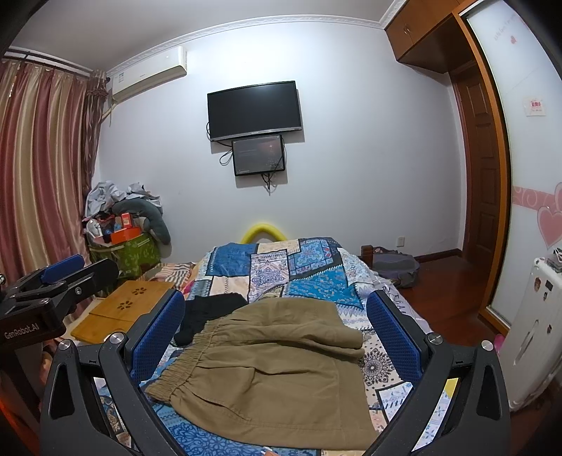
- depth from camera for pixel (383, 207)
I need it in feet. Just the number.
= 5.6
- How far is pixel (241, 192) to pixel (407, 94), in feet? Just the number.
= 6.0
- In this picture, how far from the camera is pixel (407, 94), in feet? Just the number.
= 4.7
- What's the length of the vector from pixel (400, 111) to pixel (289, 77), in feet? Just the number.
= 3.4
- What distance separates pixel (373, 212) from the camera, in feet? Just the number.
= 5.7
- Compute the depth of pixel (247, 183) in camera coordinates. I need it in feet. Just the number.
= 5.6
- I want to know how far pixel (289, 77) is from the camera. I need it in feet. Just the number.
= 4.8
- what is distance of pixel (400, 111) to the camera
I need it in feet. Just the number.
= 4.9
